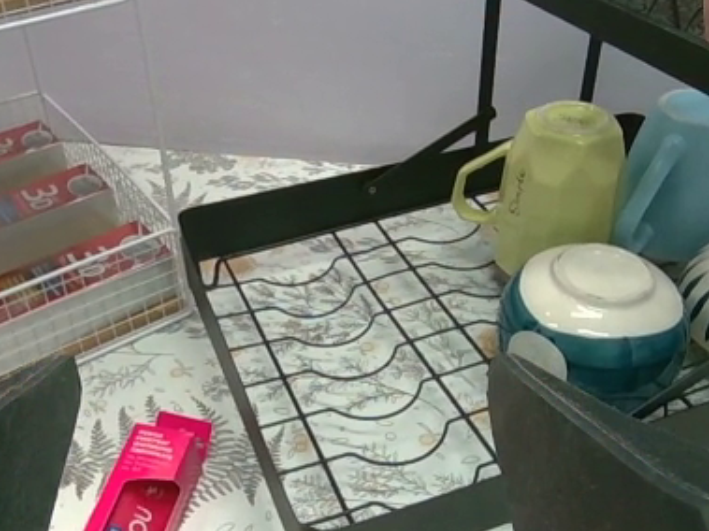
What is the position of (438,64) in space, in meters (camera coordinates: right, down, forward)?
(0.075, -0.181, 0.675)

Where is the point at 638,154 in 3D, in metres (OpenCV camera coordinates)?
(0.197, -0.077, 0.531)

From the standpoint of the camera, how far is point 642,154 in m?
0.53

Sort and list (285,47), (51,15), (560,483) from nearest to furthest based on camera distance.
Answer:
(560,483) → (51,15) → (285,47)

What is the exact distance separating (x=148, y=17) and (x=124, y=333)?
34.3 centimetres

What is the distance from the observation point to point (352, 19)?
668 mm

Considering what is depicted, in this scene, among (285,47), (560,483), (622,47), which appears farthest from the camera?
(285,47)

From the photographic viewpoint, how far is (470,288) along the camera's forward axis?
22.14 inches

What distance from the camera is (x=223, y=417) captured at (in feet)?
1.55

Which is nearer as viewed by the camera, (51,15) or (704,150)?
(51,15)

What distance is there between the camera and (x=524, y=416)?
128mm

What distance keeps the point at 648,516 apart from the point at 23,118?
0.85 metres

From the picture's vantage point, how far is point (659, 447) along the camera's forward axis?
96 millimetres

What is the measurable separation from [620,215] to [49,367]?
1.515 ft

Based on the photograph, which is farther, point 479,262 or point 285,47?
point 285,47

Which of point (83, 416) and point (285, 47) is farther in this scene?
point (285, 47)

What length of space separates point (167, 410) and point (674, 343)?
312mm

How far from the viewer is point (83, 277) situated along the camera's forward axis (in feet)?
1.66

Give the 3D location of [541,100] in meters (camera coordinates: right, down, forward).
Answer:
(0.168, -0.149, 0.684)

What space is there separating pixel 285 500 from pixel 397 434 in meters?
0.12

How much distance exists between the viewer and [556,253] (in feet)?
1.54

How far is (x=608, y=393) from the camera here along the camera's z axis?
1.413 ft

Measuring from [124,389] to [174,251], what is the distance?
4.17 inches
